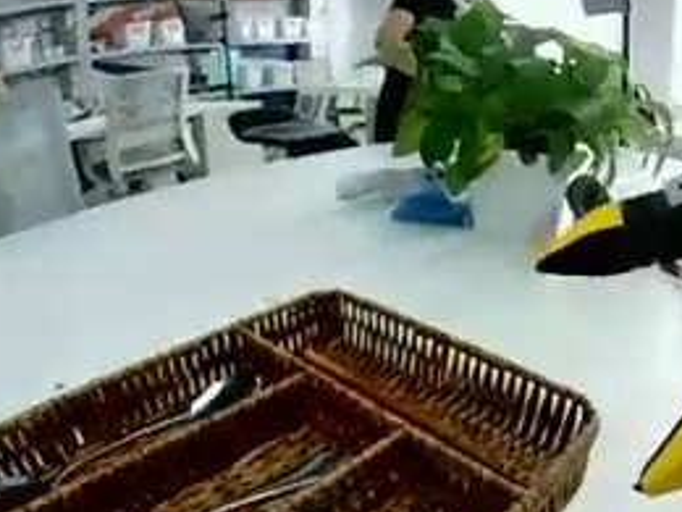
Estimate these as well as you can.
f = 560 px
The surface at (45,321) appears at a camera distance of fifty-three centimetres.
As for the surface at (638,452) and the surface at (247,227), the farther away is the surface at (247,227).
The camera depth at the surface at (410,494) is twenty-nine centimetres.
